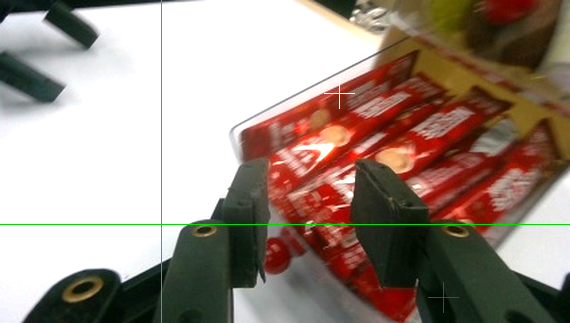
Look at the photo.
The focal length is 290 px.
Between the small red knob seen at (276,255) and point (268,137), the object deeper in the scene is point (268,137).
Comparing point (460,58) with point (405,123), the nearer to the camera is point (460,58).
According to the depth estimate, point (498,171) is 14.5 cm from the camera.
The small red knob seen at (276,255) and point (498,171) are 11.7 cm apart.
